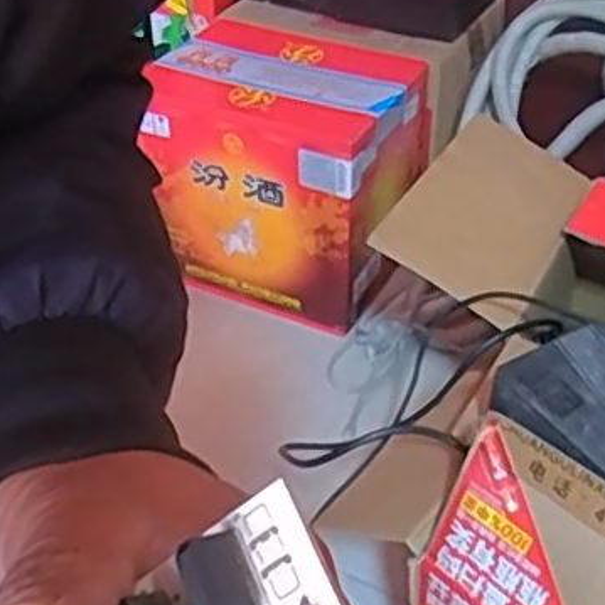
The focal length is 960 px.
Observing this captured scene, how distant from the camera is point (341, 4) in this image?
4.261 feet

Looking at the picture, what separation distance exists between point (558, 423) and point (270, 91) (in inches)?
26.19

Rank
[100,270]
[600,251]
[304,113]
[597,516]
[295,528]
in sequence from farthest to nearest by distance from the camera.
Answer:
[304,113]
[600,251]
[597,516]
[100,270]
[295,528]

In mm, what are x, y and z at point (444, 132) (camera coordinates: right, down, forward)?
(193, -232, 1292)

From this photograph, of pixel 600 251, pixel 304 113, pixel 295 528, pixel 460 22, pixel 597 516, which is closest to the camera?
pixel 295 528

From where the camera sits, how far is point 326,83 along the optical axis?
1172mm

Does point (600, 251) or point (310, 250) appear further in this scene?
point (310, 250)

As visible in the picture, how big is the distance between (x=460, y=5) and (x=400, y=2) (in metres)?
0.081

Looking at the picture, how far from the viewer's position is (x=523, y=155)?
996mm

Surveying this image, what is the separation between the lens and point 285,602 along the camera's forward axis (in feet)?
0.532

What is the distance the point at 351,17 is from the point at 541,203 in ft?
1.604

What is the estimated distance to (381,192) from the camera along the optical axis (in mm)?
1223

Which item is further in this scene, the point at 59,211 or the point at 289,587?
the point at 59,211

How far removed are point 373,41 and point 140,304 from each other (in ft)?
3.529

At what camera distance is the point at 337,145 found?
107.7 centimetres

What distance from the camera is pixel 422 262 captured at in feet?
2.739

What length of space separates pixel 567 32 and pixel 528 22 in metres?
0.053

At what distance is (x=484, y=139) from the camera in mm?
988

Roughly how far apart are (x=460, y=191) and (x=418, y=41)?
0.440 meters

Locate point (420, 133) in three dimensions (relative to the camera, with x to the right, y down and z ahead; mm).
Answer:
(158, -225, 1268)

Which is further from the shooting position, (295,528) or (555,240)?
(555,240)

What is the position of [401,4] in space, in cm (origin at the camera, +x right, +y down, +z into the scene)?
(13.3, -39.9, 125.3)

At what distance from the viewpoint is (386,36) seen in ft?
4.247
